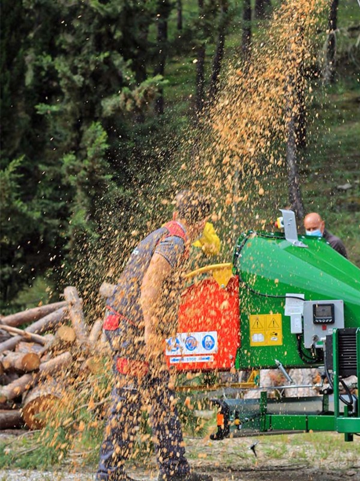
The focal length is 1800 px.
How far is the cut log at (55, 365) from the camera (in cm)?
1865.6
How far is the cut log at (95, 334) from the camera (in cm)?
1903.1
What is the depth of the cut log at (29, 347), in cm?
1983.6
